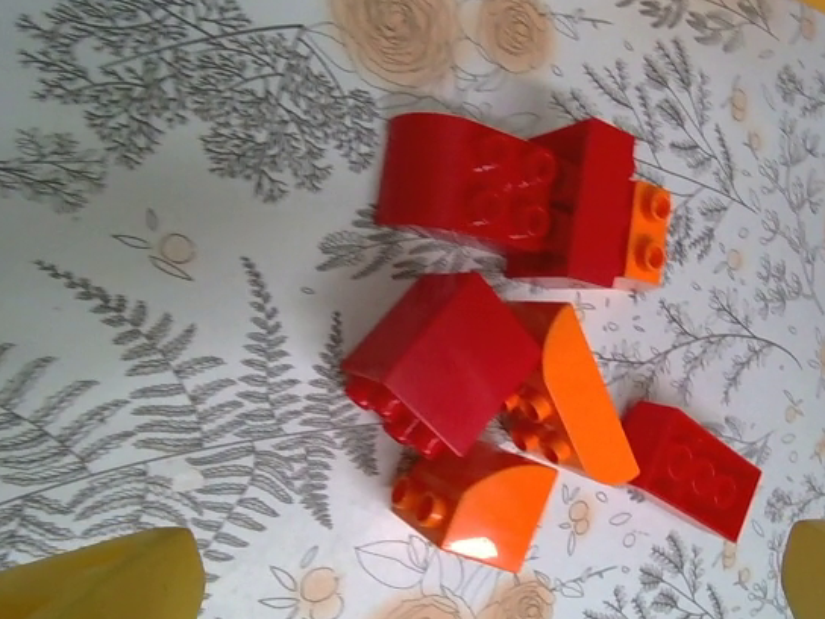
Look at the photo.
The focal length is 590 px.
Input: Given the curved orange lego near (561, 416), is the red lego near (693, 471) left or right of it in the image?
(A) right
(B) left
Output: (A) right
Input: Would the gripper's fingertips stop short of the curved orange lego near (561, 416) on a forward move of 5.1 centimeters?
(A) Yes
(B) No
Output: (A) Yes
